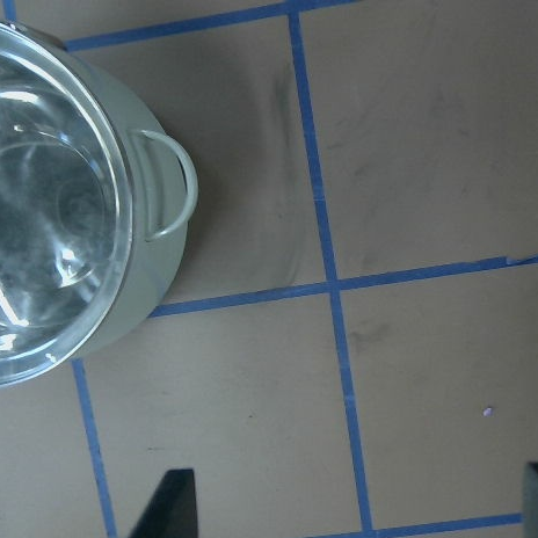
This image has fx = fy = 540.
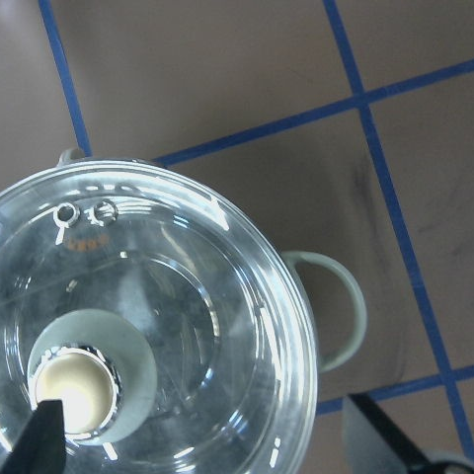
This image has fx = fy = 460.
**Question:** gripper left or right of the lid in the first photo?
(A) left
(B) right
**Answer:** B

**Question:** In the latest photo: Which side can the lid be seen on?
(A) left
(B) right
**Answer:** A

